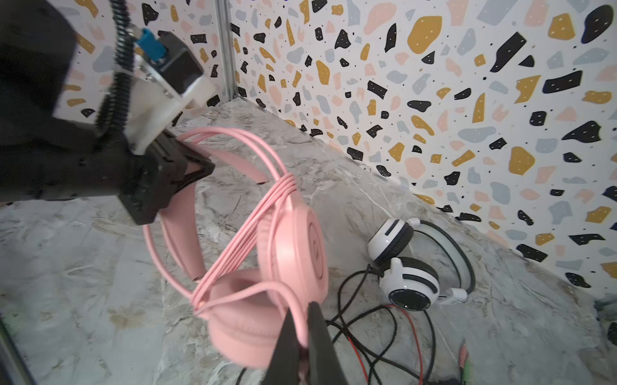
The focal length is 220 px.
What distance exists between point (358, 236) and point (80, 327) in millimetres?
515

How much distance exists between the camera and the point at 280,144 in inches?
26.56

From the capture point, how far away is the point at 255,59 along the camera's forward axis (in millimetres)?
716

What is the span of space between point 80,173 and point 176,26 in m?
0.641

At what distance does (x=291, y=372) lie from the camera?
6.0cm

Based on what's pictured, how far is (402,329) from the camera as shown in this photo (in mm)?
396

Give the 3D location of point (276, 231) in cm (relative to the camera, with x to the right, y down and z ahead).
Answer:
(-2.3, 3.3, 18.5)

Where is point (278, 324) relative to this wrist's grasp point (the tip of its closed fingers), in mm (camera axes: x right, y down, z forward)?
(-20, 52, 82)

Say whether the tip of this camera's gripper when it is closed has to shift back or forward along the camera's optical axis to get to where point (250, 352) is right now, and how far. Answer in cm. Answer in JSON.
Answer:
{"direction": "forward", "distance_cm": 8.1}

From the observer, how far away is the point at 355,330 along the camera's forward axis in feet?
1.260

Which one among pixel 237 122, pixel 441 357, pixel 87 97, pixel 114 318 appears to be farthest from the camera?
pixel 237 122

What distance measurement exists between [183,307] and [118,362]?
0.318ft

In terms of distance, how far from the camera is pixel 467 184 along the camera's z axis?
0.548m

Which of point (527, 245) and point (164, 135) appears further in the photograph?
point (527, 245)

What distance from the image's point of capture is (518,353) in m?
0.395

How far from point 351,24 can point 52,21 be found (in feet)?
1.783

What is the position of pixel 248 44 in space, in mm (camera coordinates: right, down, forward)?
(-179, -442, 701)

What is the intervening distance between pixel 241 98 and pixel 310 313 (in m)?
0.889

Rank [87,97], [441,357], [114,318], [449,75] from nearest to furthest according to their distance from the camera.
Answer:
[114,318] < [441,357] < [449,75] < [87,97]

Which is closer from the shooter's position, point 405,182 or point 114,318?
point 114,318

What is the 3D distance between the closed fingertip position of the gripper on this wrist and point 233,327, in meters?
0.113

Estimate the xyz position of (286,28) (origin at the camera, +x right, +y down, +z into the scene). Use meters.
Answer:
(-0.046, -0.422, 0.601)

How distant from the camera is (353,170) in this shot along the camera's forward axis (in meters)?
0.646

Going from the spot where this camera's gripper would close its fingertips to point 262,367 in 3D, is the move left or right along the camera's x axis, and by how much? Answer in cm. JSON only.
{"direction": "left", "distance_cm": 3.3}

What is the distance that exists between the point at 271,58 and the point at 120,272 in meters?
0.644

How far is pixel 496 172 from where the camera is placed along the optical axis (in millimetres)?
497

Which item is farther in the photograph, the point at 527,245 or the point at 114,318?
the point at 527,245
